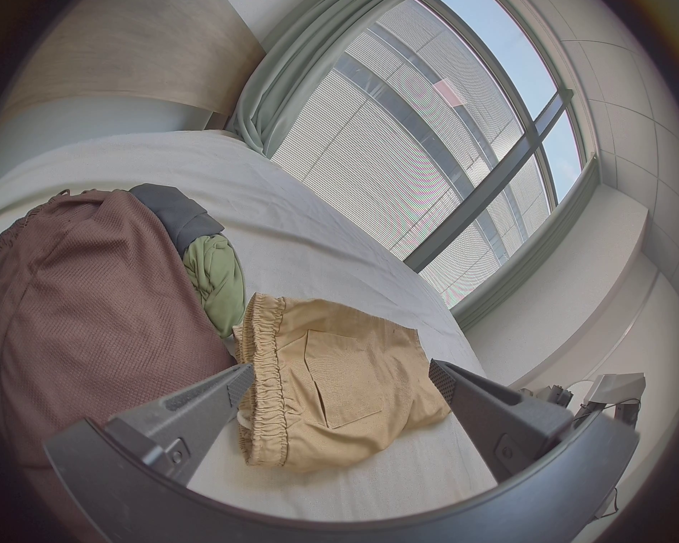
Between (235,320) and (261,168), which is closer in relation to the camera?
(235,320)

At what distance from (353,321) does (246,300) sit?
0.17m

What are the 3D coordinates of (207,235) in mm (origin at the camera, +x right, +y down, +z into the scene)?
(-171, -46, 207)

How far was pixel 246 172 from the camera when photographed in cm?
54.7

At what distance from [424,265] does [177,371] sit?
5.093ft

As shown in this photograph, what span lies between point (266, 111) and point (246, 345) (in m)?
1.07

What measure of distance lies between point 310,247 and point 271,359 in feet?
1.16

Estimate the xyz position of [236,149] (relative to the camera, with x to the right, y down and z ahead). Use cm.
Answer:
(-44.3, -52.8, 64.6)

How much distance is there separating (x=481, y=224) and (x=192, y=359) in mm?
1789

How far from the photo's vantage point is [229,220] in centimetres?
31.9

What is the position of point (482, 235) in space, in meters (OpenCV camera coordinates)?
(1.222, -0.307, 1.332)

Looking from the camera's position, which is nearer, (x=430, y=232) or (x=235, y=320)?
(x=235, y=320)

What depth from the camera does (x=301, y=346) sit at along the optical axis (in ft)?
0.69

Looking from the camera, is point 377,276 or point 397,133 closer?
point 377,276

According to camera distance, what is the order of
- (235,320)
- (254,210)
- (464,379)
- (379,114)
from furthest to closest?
1. (379,114)
2. (254,210)
3. (235,320)
4. (464,379)

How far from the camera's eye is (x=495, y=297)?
5.045 ft

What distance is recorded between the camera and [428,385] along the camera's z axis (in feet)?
1.06

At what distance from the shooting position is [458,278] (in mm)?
1567

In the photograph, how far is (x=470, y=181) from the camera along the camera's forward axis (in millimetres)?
1167

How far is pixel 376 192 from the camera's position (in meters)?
1.19

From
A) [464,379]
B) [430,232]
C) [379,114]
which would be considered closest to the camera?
[464,379]

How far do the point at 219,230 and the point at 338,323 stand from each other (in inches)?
8.82

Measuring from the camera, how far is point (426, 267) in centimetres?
147.3
